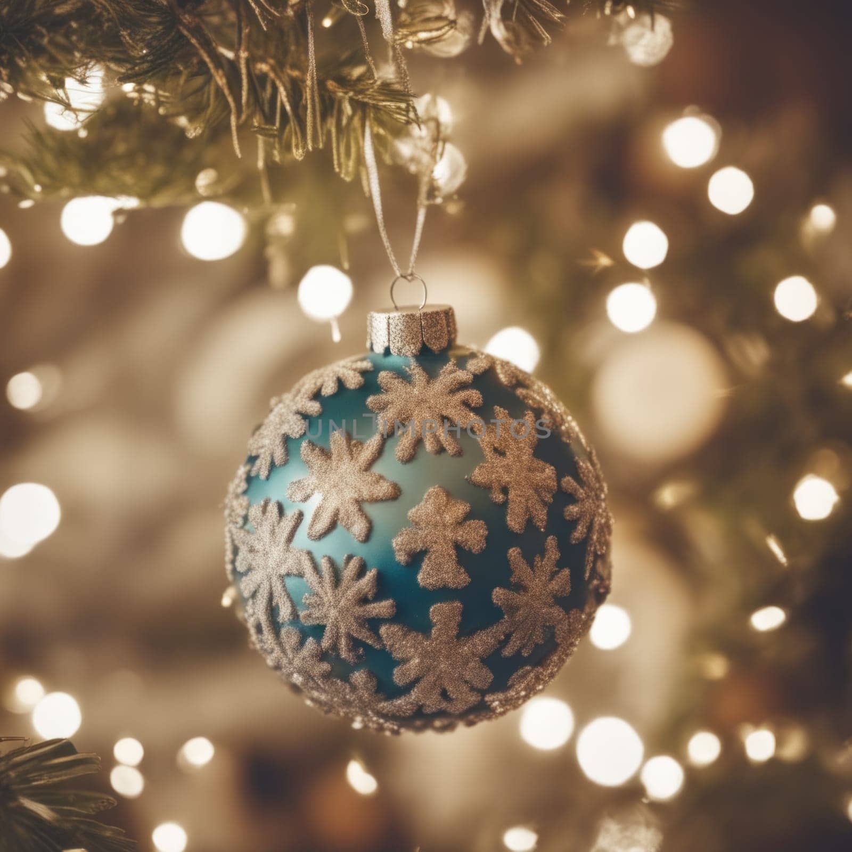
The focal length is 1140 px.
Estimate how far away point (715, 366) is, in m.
0.36
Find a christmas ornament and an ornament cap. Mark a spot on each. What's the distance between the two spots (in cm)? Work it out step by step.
Christmas ornament: pixel (419, 531), depth ≈ 22.5 cm
Ornament cap: pixel (411, 329), depth ≈ 24.3 cm
Gap in the image plane ≈ 4.1 cm
Depth gap = 24.3 - 22.5 = 1.8 cm
Straight-line distance = √(gap in the image plane² + depth gap²) = √(4.1² + 1.8²) = 4.5 cm
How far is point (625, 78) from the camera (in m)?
0.35
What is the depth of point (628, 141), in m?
0.36
